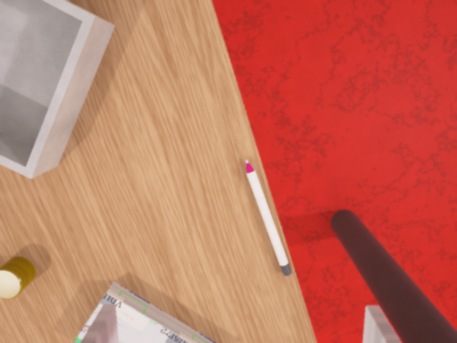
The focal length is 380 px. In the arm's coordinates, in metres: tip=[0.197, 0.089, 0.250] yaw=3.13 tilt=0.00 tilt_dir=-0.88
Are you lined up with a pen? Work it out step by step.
Pen: pixel (268, 220)
Spot straight below the gripper: (239, 177)
Error right in the picture ≈ 0.027 m
Error up in the picture ≈ -0.041 m
Picture right, in the arm's axes = (cos(yaw), sin(yaw)) = (cos(3.13), sin(3.13)) = (-1.000, 0.012)
Picture up, in the arm's axes = (-sin(yaw), cos(yaw)) = (-0.012, -1.000)
Move = error right × picture right + error up × picture up = 0.027 × (-1.000, 0.012) + (-0.041) × (-0.012, -1.000) = (-0.027, 0.041) m
New position = tip + move = (0.197, 0.089) + (-0.027, 0.041) = (0.170, 0.130) m
Length of the move = √((-0.027)² + 0.041²) = 0.049 m
Lined up (within 0.02 m)? 0.049 ≥ 0.02, so no
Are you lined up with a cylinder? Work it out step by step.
Cylinder: pixel (15, 277)
Spot straight below the gripper: (239, 177)
Error right in the picture ≈ -0.219 m
Error up in the picture ≈ -0.093 m
Picture right, in the arm's axes = (cos(yaw), sin(yaw)) = (cos(3.13), sin(3.13)) = (-1.000, 0.012)
Picture up, in the arm's axes = (-sin(yaw), cos(yaw)) = (-0.012, -1.000)
Move = error right × picture right + error up × picture up = -0.219 × (-1.000, 0.012) + (-0.093) × (-0.012, -1.000) = (0.220, 0.090) m
New position = tip + move = (0.197, 0.089) + (0.220, 0.090) = (0.417, 0.179) m
Length of the move = √(0.220² + 0.090²) = 0.238 m
Lined up (within 0.02 m)? 0.238 ≥ 0.02, so no
